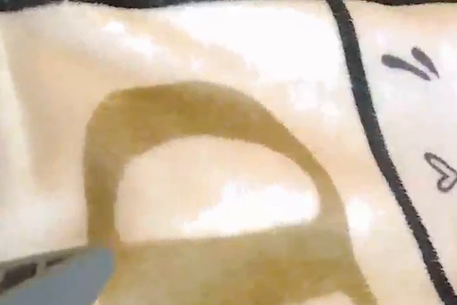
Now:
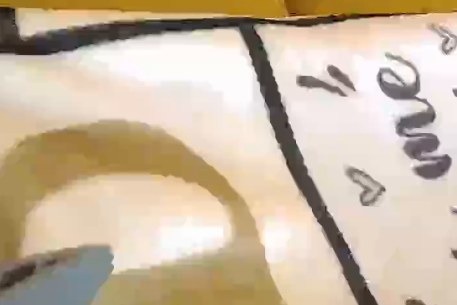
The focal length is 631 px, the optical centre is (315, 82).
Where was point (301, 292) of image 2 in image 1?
[383, 273]
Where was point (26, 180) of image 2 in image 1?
[119, 134]
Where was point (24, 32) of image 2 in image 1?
out of view
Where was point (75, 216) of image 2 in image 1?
[167, 175]
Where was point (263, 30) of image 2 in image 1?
[351, 5]
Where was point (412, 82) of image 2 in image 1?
out of view
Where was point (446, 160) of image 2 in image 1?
out of view
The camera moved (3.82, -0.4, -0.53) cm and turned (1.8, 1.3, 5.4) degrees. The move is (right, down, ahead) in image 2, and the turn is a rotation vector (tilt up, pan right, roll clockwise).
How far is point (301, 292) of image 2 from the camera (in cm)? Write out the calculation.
Same point in image 1: (383, 273)
Lens distortion: small
Without the rotation = (383, 273) rotated by (-1.8, -1.3, -5.4) degrees = (388, 288)
Disparity in x = 388 − 301 = 87 px
Pixels from centre = 388 − 315 = 73 px
Depth = (focal length × move right − pixels from centre × move ahead) ÷ disparity = (631 × 3.82 − 73 × (-0.53)) ÷ 87 = (2410.42 − (-38.69)) ÷ 87 = 2449.11 ÷ 87 = 28.2 cm
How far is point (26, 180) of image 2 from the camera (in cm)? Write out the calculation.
Same point in image 1: (119, 134)
Lens distortion: too large to triangulate
Depth ≈ 25.6 cm
